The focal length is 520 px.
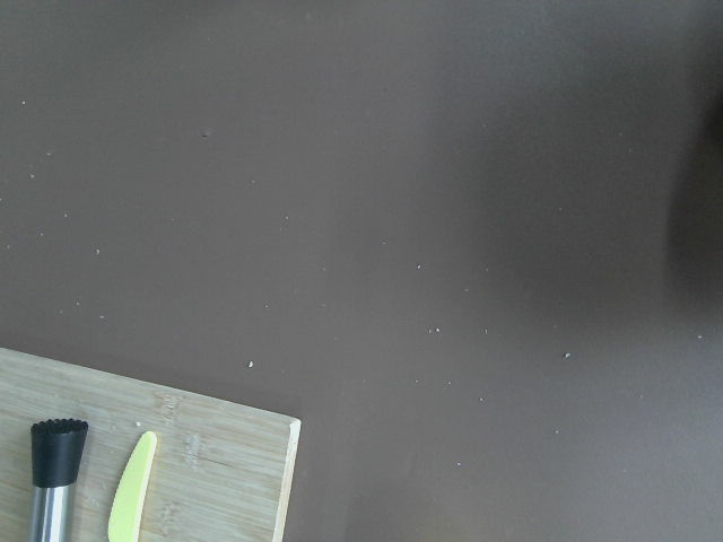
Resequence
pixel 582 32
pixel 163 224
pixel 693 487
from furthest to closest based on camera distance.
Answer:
pixel 163 224 → pixel 582 32 → pixel 693 487

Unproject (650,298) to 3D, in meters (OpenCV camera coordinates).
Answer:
(0.158, 0.016, 0.287)

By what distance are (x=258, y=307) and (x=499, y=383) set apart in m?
0.158

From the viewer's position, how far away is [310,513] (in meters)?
0.324

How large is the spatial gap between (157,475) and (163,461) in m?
0.010

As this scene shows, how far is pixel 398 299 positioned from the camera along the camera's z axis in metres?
0.320

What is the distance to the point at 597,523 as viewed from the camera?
0.937 feet

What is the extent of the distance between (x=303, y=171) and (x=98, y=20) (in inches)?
8.07

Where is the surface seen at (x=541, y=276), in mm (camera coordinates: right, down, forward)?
(103, 4, 301)

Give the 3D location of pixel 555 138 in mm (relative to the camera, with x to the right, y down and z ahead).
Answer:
(112, -77, 305)

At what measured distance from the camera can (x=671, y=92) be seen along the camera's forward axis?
0.292 m

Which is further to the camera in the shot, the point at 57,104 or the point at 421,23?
the point at 57,104

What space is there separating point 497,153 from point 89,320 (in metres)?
0.300

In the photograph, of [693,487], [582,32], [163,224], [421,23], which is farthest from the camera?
[163,224]

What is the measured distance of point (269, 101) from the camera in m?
0.350

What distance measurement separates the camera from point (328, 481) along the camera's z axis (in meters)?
0.322

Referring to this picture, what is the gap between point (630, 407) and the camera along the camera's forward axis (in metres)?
0.286

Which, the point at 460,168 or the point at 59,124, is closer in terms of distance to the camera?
the point at 460,168

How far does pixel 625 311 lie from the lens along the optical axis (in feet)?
0.950

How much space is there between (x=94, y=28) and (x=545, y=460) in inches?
16.86

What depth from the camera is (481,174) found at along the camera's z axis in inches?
12.34

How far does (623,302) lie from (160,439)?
291mm

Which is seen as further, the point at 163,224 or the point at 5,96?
the point at 5,96
